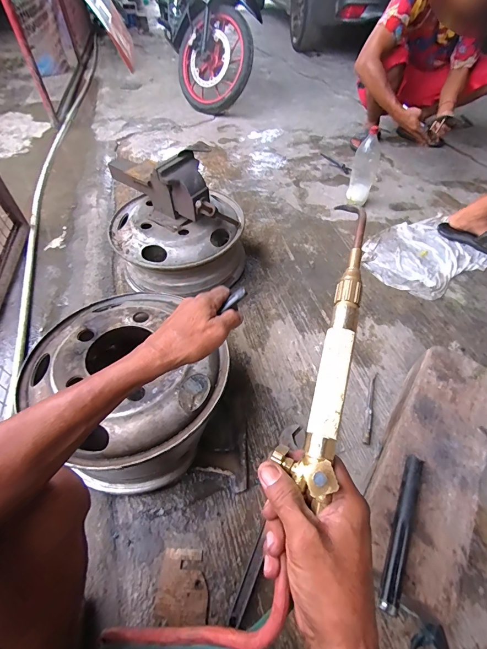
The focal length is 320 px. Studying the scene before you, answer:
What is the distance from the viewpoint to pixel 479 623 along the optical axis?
55.8 centimetres

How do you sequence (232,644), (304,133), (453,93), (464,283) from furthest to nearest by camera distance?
(304,133), (453,93), (464,283), (232,644)

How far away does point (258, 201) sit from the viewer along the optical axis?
1.499 m

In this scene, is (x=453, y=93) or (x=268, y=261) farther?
(x=453, y=93)

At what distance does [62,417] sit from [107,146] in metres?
2.214

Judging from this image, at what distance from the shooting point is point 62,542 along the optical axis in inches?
13.05

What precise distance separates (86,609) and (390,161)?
215.4cm

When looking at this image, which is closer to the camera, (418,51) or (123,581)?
(123,581)

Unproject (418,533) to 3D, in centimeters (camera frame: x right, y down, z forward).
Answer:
(28.0, 33.3, 50.4)

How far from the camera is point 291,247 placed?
1241mm

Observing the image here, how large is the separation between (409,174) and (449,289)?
896mm

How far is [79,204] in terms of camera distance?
1492 mm

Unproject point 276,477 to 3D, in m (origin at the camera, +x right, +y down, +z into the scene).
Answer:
(0.028, 0.130, 0.267)

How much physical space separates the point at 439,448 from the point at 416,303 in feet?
1.939

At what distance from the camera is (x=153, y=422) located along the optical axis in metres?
0.581

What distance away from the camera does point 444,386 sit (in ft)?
2.224

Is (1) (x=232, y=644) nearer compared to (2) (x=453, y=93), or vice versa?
(1) (x=232, y=644)

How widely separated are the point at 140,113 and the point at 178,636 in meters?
2.926

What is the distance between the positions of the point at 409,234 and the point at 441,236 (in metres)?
0.123

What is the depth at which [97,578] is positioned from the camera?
1.969 feet

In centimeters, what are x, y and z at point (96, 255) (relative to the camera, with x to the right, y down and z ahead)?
(-56.9, -26.8, 122.4)

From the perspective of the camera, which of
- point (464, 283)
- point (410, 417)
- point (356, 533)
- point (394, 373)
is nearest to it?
point (356, 533)

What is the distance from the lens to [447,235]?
127.3 centimetres
